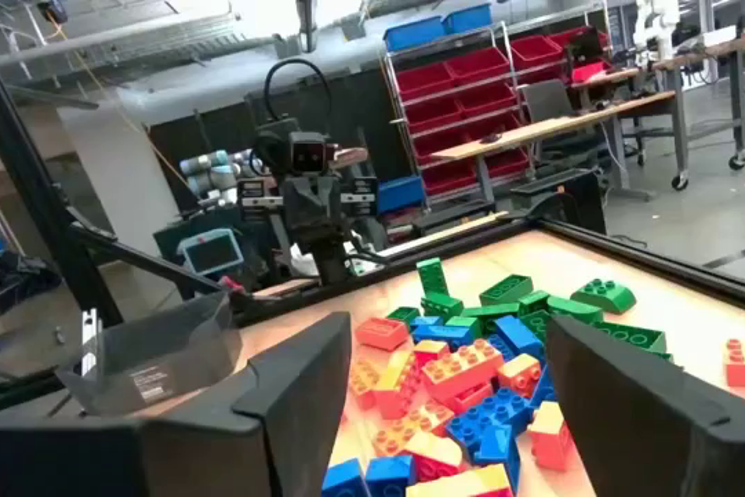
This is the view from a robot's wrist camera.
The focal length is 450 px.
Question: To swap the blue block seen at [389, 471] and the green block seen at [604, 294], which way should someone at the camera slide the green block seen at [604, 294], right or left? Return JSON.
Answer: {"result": "left"}

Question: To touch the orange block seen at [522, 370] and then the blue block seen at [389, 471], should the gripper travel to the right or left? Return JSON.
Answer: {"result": "left"}

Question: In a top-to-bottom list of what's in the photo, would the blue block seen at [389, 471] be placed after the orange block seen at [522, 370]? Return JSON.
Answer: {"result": "yes"}

